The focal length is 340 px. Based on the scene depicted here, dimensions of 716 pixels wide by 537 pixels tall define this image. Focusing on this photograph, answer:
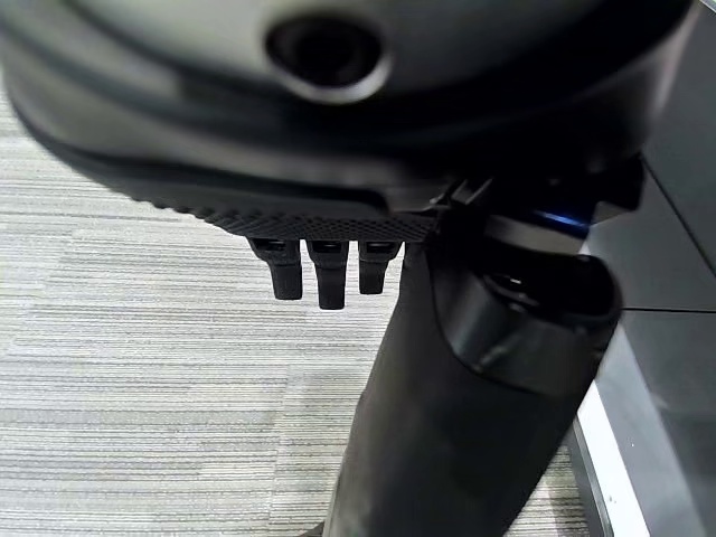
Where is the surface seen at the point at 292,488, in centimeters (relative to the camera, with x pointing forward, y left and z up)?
(50.2, 12.1, -30.6)

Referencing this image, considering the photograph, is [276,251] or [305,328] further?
[305,328]

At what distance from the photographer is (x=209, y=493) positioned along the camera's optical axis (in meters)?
0.49

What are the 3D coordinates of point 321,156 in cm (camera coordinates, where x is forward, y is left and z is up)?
(5.2, 0.8, 1.9)

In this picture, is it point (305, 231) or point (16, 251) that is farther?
point (16, 251)

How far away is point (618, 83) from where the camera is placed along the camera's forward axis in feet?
0.16

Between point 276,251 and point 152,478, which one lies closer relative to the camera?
point 276,251

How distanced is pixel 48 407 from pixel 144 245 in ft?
1.06

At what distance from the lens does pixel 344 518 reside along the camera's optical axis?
93 millimetres

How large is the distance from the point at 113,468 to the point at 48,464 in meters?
0.10

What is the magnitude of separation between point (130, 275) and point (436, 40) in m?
0.78

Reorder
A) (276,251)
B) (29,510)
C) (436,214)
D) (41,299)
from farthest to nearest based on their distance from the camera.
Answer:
(41,299), (29,510), (276,251), (436,214)

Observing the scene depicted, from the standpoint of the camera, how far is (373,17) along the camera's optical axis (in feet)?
0.14

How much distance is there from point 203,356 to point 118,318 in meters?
0.18

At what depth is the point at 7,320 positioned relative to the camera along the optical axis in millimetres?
600

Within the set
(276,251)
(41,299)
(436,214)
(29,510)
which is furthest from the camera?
(41,299)

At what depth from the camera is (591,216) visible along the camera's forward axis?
63 millimetres

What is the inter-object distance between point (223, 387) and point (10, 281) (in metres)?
0.48

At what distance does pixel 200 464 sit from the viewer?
510 millimetres

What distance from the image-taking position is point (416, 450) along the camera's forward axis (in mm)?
66

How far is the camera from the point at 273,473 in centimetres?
50.9

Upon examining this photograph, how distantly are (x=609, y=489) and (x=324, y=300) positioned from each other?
1.881 feet

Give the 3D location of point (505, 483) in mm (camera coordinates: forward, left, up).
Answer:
(64, -25, -38)
